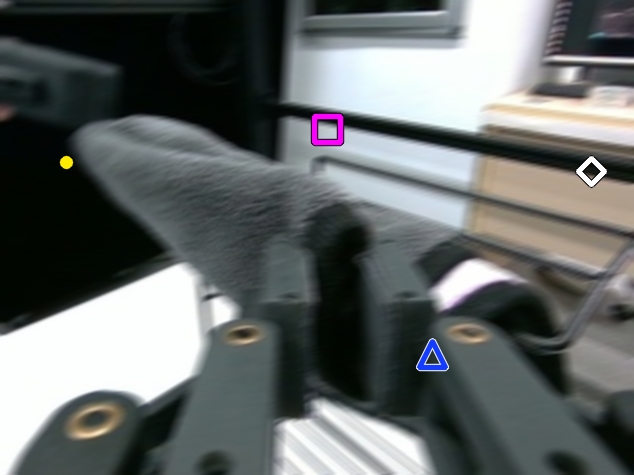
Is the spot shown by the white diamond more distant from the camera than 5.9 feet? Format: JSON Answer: {"estimate": false}
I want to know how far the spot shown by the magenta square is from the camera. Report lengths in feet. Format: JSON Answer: {"estimate_ft": 5.5}
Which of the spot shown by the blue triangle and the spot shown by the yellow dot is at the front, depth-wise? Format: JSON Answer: {"estimate": "spot shown by the blue triangle"}
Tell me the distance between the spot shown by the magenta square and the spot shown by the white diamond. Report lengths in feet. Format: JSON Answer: {"estimate_ft": 3.2}
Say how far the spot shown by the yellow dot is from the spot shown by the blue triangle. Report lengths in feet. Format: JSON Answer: {"estimate_ft": 4.7}
